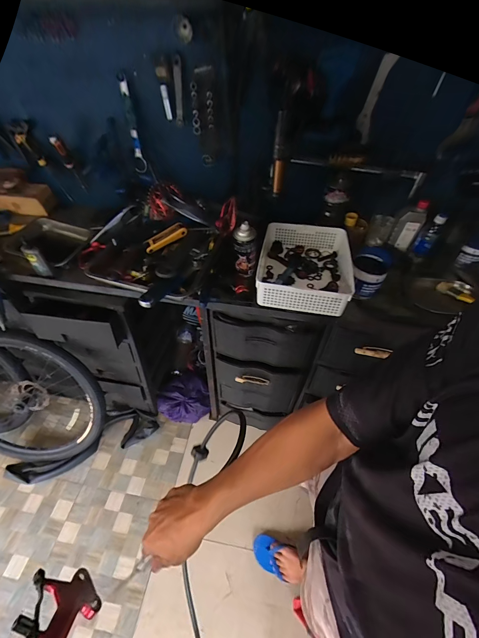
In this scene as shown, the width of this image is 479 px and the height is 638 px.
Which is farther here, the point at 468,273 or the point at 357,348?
the point at 468,273

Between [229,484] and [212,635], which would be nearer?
[229,484]

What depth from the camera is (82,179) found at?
1.043 meters

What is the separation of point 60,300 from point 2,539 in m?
1.020

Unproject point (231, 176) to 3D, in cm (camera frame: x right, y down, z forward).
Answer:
(-2.5, -43.3, 89.0)

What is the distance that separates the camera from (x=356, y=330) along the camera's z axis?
0.810 metres

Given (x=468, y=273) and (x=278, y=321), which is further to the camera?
(x=468, y=273)

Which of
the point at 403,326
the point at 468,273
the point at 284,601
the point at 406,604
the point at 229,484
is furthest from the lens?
the point at 284,601

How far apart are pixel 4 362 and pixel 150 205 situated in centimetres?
90.7

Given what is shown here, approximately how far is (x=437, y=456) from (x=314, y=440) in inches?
6.46

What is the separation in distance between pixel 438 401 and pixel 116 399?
1516 mm

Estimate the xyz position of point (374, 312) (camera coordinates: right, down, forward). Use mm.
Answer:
(375, -18, 812)

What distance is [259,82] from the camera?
0.714 meters

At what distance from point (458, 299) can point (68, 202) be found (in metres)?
1.377

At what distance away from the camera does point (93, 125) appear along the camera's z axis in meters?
0.926

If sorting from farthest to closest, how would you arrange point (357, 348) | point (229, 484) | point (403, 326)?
point (357, 348)
point (403, 326)
point (229, 484)

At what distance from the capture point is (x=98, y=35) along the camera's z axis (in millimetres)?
760

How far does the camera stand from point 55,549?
3.776 ft

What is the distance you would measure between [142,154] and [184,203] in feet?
0.760

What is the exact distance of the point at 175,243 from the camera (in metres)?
0.859

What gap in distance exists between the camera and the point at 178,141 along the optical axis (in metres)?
0.904

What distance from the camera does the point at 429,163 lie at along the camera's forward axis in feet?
2.739

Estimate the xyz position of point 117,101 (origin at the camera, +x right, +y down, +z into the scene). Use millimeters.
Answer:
(-358, -638, 857)
